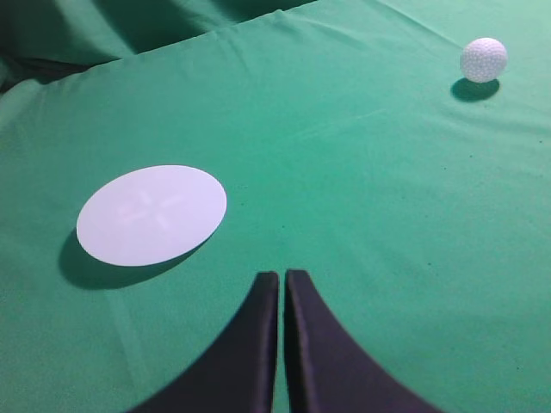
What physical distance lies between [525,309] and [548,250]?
4.7 centimetres

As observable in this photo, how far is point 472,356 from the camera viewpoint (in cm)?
21.5

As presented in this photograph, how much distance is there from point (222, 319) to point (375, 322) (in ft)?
0.301

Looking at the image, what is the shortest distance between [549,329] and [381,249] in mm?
98

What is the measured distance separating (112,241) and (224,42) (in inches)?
15.83

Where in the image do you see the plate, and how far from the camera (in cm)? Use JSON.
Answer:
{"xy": [151, 215], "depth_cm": 34.0}

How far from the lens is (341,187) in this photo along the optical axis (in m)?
0.333

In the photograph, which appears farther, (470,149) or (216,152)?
(216,152)

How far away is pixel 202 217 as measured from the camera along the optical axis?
0.333 m

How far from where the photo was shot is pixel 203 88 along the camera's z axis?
523 millimetres

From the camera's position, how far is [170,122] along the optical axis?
47.0 centimetres

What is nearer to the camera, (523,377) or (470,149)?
(523,377)

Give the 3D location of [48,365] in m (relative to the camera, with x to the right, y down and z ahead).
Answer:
(-0.138, 0.106, 0.260)

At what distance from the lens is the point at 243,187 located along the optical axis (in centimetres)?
35.8

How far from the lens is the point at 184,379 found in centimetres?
6.8

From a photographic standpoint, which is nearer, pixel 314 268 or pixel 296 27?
pixel 314 268

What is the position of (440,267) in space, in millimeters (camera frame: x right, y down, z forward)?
(100, 46, 259)

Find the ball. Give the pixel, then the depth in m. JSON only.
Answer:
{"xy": [484, 59], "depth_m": 0.382}

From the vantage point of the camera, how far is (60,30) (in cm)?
61.9
